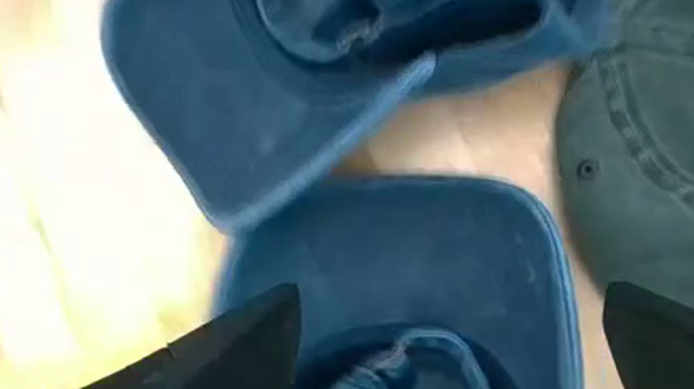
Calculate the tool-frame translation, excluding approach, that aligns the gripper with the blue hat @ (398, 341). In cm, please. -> It's 1 cm to the left and 8 cm down in the gripper's frame.
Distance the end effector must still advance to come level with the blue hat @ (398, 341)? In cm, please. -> About 11 cm along the axis.
